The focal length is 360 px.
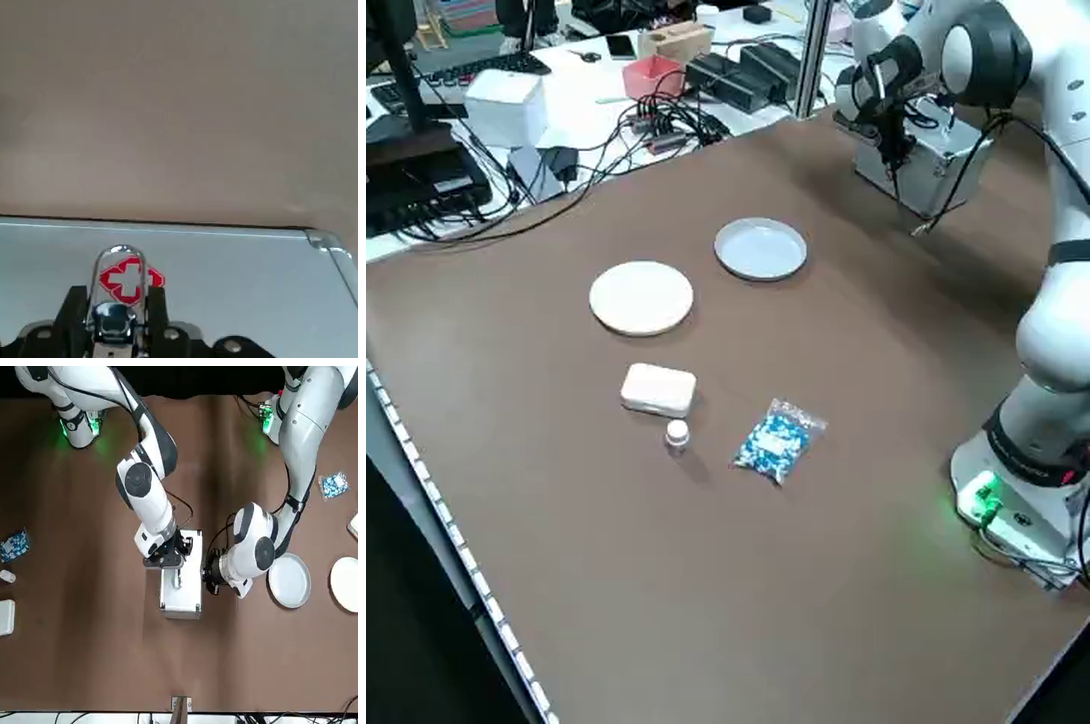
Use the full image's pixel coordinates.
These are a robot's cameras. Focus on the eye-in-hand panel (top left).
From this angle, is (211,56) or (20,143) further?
(20,143)

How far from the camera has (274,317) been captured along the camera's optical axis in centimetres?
16.8

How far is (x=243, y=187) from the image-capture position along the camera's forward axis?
0.219 metres

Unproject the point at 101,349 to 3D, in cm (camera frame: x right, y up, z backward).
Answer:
(-3.0, -6.7, -13.5)

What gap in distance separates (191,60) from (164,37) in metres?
0.017

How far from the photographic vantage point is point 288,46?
7.00 inches

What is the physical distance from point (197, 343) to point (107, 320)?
0.043m

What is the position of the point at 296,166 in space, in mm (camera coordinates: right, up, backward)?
(66, 7, -211)

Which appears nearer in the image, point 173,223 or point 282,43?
point 282,43

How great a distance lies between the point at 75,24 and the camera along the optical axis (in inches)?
6.72

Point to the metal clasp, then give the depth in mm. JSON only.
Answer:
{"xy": [112, 341], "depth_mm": 138}

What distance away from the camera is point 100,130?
200 millimetres

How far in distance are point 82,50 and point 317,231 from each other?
0.171m

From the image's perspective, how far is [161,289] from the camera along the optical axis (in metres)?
0.141

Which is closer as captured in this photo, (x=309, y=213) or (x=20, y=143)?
(x=20, y=143)

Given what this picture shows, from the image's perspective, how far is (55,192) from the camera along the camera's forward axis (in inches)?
8.70

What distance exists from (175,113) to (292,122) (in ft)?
0.203

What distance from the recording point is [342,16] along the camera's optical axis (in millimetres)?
171
